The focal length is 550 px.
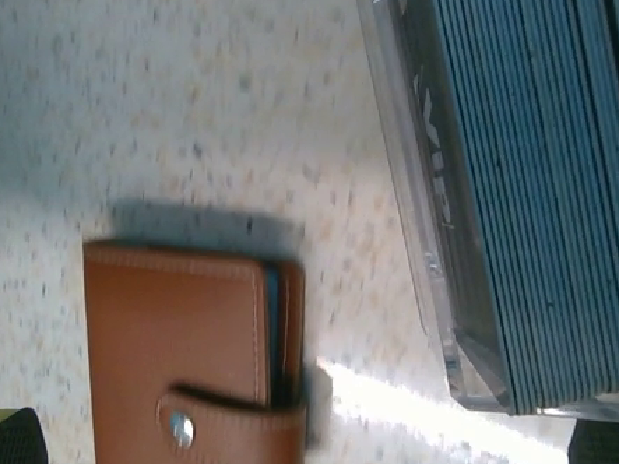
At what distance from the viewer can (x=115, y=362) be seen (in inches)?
6.95

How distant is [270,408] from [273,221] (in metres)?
0.054

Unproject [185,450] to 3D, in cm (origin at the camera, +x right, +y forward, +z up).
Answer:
(-3.8, 16.4, -6.6)

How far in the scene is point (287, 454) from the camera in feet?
0.505

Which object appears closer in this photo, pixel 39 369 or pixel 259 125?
pixel 259 125

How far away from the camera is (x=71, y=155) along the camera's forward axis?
7.78 inches

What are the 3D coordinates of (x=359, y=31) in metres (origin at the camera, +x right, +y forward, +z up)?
(0.013, 0.142, 0.052)

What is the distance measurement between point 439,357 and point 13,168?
0.580 feet

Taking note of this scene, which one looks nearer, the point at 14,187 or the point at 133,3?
the point at 133,3

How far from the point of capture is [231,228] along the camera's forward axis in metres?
0.170

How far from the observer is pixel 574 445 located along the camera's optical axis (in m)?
0.093

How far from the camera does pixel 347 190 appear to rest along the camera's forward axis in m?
0.150

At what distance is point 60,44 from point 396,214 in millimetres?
136

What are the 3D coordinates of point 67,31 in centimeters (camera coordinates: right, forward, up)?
(-8.5, 19.0, 7.1)

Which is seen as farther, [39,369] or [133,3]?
[39,369]

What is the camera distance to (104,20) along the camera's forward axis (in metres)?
0.182

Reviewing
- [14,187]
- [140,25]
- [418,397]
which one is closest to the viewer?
[418,397]

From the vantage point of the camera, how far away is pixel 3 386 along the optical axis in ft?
0.783

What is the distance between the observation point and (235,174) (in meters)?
0.166

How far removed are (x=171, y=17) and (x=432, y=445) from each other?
5.82 inches

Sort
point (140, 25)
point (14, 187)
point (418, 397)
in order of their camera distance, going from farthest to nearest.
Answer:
point (14, 187), point (140, 25), point (418, 397)

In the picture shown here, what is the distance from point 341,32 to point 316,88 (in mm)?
16

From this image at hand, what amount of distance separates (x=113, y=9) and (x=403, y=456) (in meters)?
0.166
